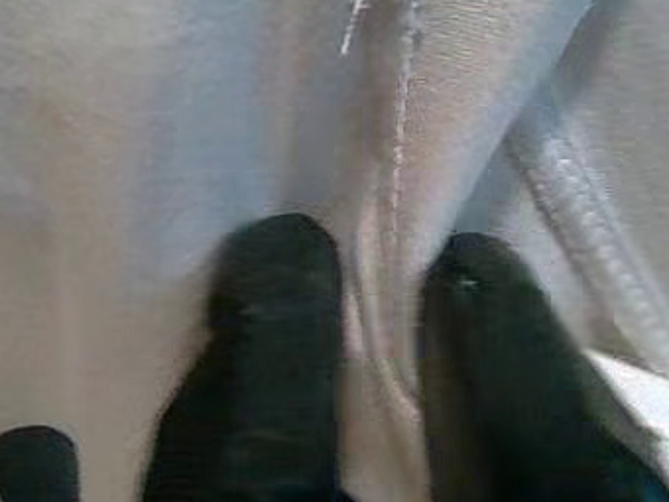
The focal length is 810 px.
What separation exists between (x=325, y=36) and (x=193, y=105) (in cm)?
1.8

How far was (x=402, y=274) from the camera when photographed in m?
0.093

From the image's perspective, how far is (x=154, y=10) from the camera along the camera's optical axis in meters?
0.090

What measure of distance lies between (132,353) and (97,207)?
2.0cm

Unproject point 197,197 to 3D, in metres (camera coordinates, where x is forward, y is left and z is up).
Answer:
(0.098, 0.017, 0.007)

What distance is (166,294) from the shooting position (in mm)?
100

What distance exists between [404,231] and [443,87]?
0.057 ft

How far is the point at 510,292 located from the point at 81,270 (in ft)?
0.188

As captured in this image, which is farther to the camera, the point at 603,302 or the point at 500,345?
the point at 603,302

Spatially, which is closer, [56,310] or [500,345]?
[500,345]

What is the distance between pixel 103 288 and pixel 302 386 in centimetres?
4.8

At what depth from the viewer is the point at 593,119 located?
9.6 centimetres

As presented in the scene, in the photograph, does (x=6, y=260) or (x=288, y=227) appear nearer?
(x=288, y=227)

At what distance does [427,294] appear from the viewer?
0.271 ft

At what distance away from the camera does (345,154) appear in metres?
0.097

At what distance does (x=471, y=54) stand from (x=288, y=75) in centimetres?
2.2

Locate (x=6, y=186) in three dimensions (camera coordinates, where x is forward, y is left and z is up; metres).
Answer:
(0.102, 0.043, 0.008)

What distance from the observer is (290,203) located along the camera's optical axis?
0.099m

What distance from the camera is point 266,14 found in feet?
0.304

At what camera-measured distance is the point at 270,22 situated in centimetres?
9.3

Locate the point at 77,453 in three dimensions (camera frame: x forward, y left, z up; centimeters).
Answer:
(11.8, 3.8, -3.0)
